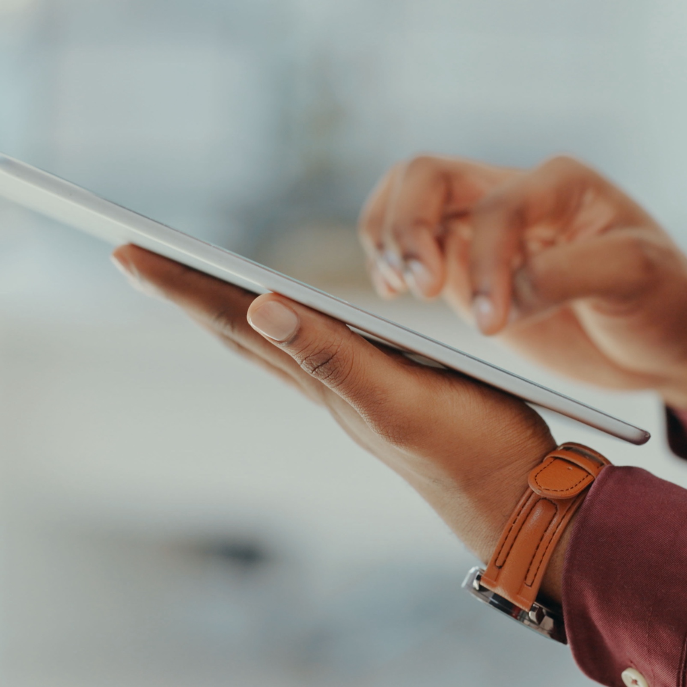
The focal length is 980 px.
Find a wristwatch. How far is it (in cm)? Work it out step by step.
Position in the image: (537, 538)
Opposite edges: (504, 614), (576, 445)
Size in the image = sqrt((576 - 504)**2 + (614 - 445)**2) = 184 px
Real size ~ 6.3 cm
Distance from the camera = focal length * real size / size in the image = 980 * 6.3 / 184 = 33.6 cm
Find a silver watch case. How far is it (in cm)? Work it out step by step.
Position in the image: (514, 612)
Opposite edges: (464, 579), (562, 637)
Size in the image = sqrt((562 - 464)**2 + (637 - 579)**2) = 114 px
Real size ~ 3.9 cm
Distance from the camera = focal length * real size / size in the image = 980 * 3.9 / 114 = 33.5 cm
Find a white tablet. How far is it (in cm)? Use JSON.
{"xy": [233, 272], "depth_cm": 32.4}
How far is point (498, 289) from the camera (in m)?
0.488
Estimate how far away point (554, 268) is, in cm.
49.5
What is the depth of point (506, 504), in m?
0.348
